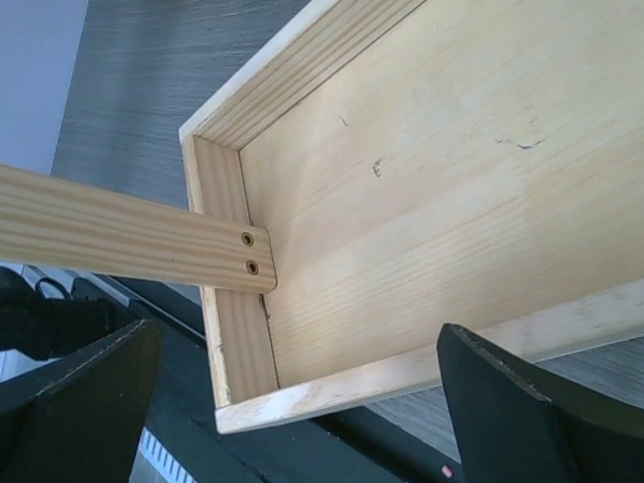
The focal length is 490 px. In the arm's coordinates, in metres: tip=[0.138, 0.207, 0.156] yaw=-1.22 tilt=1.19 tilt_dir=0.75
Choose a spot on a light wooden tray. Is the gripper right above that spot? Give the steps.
Light wooden tray: at (468, 151)
Going straight down, the gripper lands at: (489, 344)
Gap right in the picture ~ -0.005 m
Gap up in the picture ~ 0.105 m
Picture right, in the arm's axes = (cos(yaw), sin(yaw)) = (cos(-1.22), sin(-1.22)) = (0.344, -0.939)
Picture up, in the arm's axes = (-sin(yaw), cos(yaw)) = (0.939, 0.344)
Move = gap right * picture right + gap up * picture up = -0.005 * (0.344, -0.939) + 0.105 * (0.939, 0.344) = (0.097, 0.041) m
Target = tip + move = (0.138, 0.207) + (0.097, 0.041) = (0.235, 0.248) m
Distance to move = sqrt(0.097**2 + 0.041**2) = 0.105 m
Lined up (within 0.02 m)? 0.105 >= 0.02, so no
